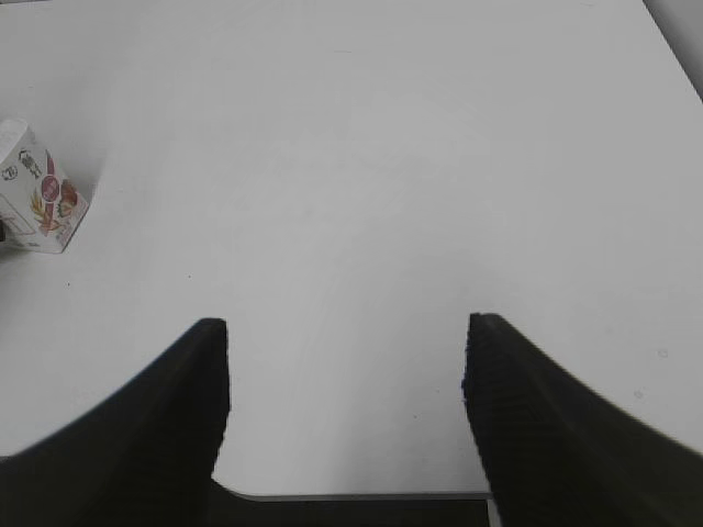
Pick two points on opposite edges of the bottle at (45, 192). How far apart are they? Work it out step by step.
Actual size ≈ 8.1 cm
Edge pixels: (45, 146), (45, 253)
Size in the image = 253 - 146 = 107 px
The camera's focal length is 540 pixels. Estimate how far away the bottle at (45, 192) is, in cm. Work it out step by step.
Depth = focal length * actual size / size in the image = 540 * 8.1 / 107 = 40.9 cm
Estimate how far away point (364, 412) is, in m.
0.330
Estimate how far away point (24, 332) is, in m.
0.381
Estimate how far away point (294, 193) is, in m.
0.443
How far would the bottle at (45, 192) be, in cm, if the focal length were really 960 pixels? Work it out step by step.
Depth = focal length * actual size / size in the image = 960 * 8.1 / 107 = 72.7 cm
